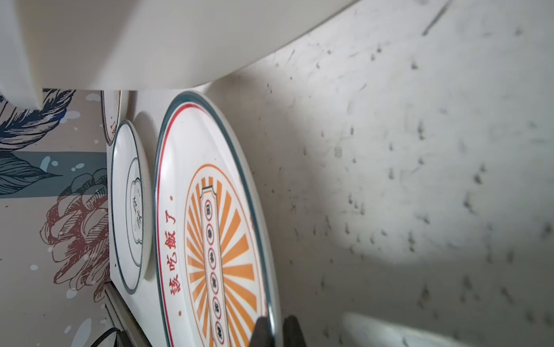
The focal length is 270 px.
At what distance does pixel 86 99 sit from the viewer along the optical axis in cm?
58.1

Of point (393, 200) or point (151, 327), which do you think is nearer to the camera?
point (393, 200)

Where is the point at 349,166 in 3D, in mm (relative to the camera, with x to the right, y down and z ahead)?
(24, -2, 87)

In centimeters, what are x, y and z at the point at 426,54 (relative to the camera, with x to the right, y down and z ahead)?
(3.8, -2.8, 6.7)

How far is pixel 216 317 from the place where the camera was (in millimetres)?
153

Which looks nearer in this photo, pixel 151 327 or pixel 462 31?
pixel 462 31

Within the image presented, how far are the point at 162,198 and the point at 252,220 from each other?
0.153 m

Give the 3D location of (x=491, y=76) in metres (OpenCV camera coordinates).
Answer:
(0.046, -0.020, 0.058)

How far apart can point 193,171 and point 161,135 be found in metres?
0.046

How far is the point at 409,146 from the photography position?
0.072 meters

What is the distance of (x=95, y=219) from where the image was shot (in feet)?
1.912

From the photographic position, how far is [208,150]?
0.146 metres

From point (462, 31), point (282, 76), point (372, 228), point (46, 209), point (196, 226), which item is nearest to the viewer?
point (462, 31)

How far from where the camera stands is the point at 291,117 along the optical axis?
0.346 feet

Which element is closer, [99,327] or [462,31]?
[462,31]

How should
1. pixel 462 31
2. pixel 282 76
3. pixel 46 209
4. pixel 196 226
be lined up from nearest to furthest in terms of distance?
pixel 462 31 → pixel 282 76 → pixel 196 226 → pixel 46 209

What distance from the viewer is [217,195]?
0.144 m

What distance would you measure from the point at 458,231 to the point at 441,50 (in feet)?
0.135

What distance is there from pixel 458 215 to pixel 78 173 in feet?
2.248

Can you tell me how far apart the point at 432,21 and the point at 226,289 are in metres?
0.136

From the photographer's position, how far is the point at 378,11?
76 millimetres

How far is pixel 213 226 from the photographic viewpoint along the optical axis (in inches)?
6.01

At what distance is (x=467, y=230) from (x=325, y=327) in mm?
62
